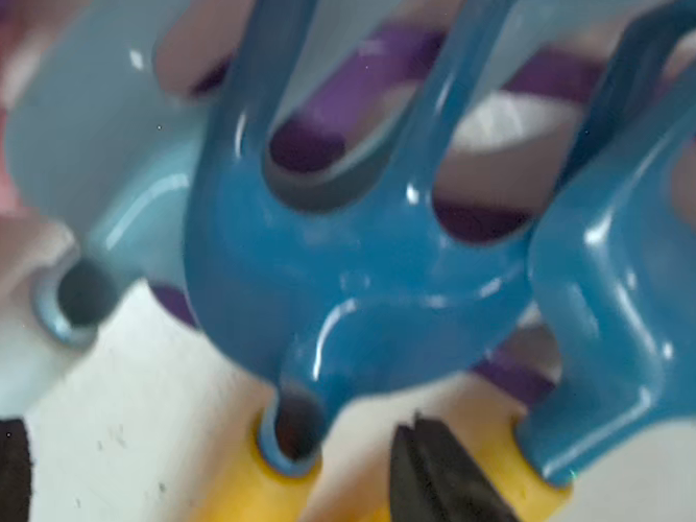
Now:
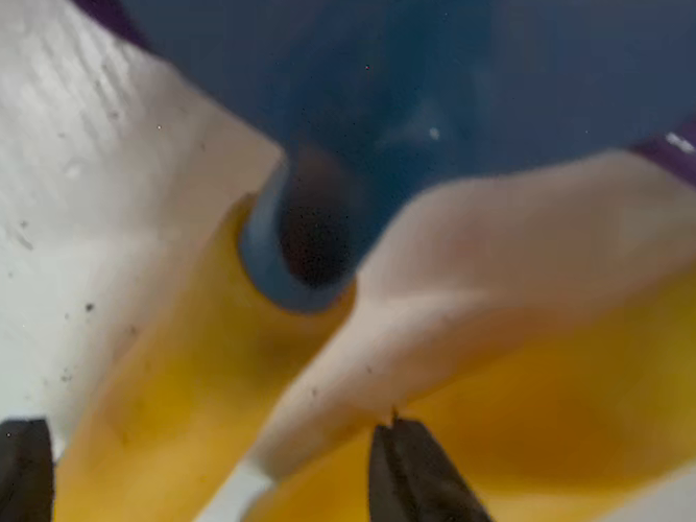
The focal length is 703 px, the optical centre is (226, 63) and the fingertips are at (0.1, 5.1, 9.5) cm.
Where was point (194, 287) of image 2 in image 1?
[231, 466]
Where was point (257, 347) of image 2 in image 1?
[270, 499]
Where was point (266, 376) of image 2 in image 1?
[275, 517]
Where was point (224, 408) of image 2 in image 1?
out of view
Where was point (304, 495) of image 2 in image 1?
out of view
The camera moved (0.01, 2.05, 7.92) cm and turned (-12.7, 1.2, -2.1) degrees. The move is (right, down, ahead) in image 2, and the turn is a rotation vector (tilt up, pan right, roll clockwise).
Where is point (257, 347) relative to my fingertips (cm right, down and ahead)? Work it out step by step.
Match in image 1: (270, 499)
Lens distortion: small, but non-square pixels can throw off triangulation
Estimated depth ≈ 8.4 cm
Right of the camera ≈ 0.4 cm
Down from the camera ≈ 3.2 cm
From the fingertips = (right, down, depth) − fingertips = (0.4, 3.2, 8.4) − (0.1, 5.1, 9.5) = (0.3, -1.9, -1.1) cm
Between the fingers? no
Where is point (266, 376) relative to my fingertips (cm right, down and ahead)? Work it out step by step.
Match in image 1: (275, 517)
Lens distortion: small, but non-square pixels can throw off triangulation
Estimated depth ≈ 8.6 cm
Right of the camera ≈ 0.5 cm
Down from the camera ≈ 3.6 cm
From the fingertips = (right, down, depth) − fingertips = (0.5, 3.6, 8.6) − (0.1, 5.1, 9.5) = (0.4, -1.5, -0.9) cm
Between the fingers? maybe
